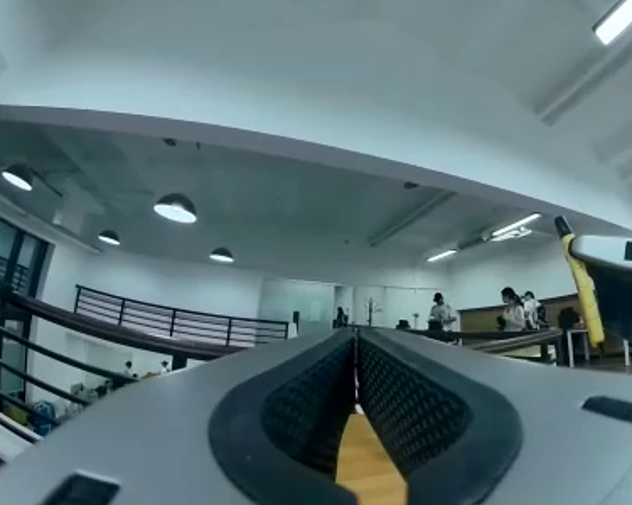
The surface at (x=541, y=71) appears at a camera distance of 5.8 feet.
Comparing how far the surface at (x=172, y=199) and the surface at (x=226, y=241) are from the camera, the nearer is the surface at (x=172, y=199).
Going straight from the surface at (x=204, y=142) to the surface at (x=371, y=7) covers 6.6 feet.
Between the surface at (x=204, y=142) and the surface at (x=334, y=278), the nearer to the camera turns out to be the surface at (x=204, y=142).
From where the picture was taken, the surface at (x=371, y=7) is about 5.5 feet away.
